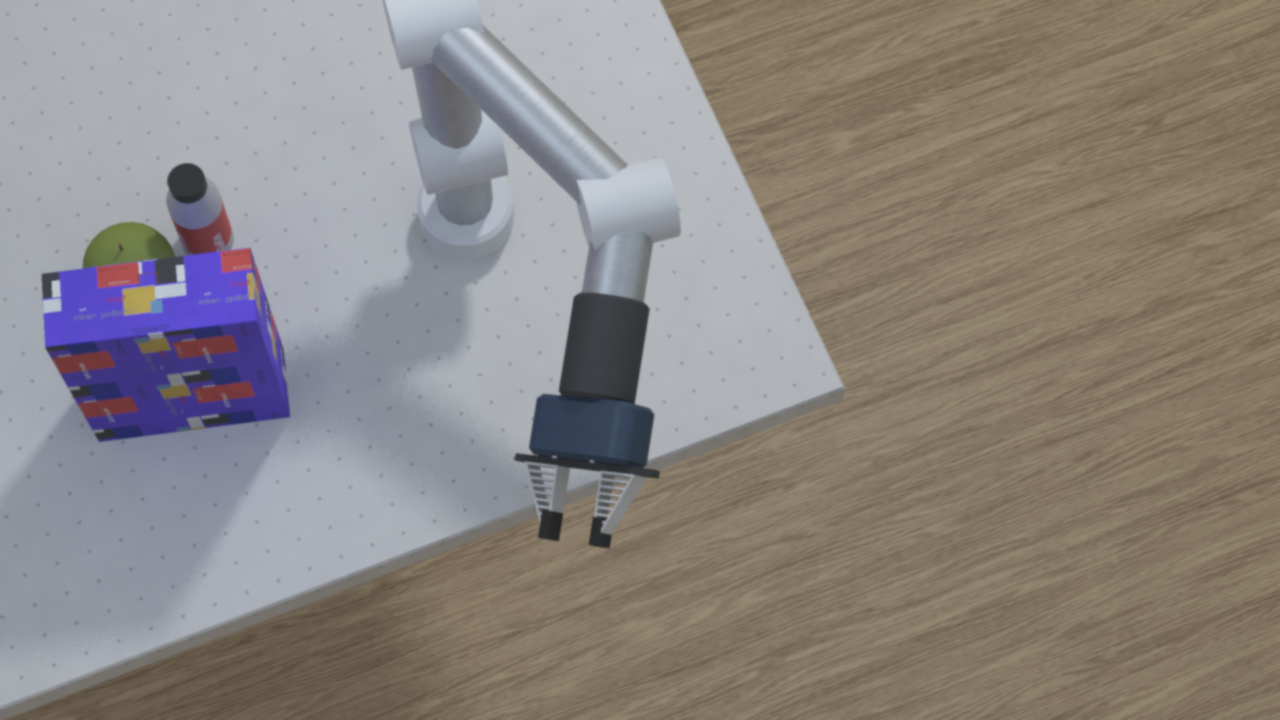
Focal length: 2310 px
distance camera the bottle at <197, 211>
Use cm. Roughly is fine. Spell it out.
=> One hundred eighty-six centimetres
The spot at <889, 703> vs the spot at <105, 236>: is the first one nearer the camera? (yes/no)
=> No
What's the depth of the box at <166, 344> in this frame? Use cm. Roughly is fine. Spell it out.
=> One hundred seventy-two centimetres
